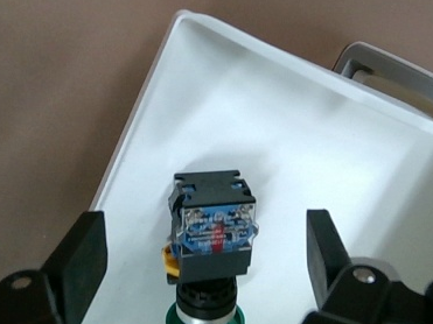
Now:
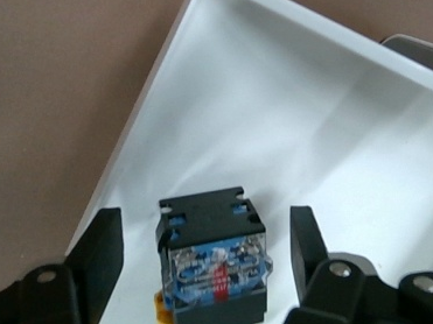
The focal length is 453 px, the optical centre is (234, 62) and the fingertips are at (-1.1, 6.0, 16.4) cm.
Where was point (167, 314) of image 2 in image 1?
[173, 261]
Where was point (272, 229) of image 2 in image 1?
[260, 201]
